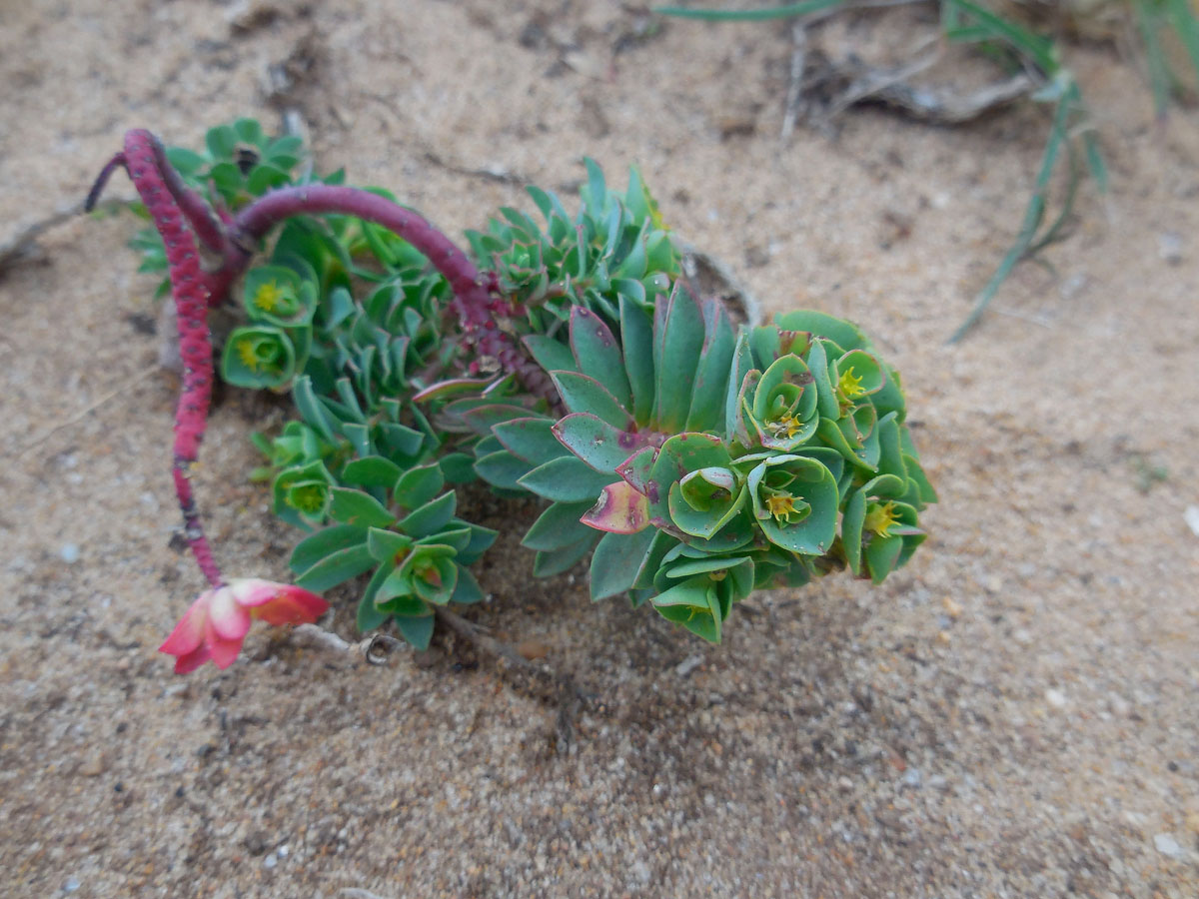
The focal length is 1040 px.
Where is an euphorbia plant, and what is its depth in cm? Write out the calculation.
Position in the image: (510, 402)
Edges: (90, 198), (923, 503)
Span in the image = sqrt((923 - 90)**2 + (503 - 198)**2) = 887 px
True span ~ 11.1 cm
Distance = focal length * true span / span in the image = 1040 * 11.1 / 887 = 13.0 cm
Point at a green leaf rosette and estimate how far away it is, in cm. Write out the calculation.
Position in the image: (793, 501)
Edges: (760, 453), (826, 550)
Span in the image = sqrt((826 - 760)**2 + (550 - 453)**2) = 117 px
True span ~ 1.2 cm
Distance = focal length * true span / span in the image = 1040 * 1.2 / 117 = 10.7 cm
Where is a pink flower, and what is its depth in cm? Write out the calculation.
Position in the image: (234, 618)
Edges: (158, 651), (314, 593)
Span in the image = sqrt((314 - 158)**2 + (651 - 593)**2) = 166 px
True span ~ 1.9 cm
Distance = focal length * true span / span in the image = 1040 * 1.9 / 166 = 11.9 cm
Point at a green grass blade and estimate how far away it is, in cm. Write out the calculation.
Position in the image: (1027, 221)
Edges: (955, 341), (1068, 98)
Span in the image = sqrt((1068 - 955)**2 + (341 - 98)**2) = 268 px
True span ~ 4.9 cm
Distance = focal length * true span / span in the image = 1040 * 4.9 / 268 = 19.0 cm
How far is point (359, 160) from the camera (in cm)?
18.6
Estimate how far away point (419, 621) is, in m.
0.133
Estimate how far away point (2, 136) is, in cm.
18.0
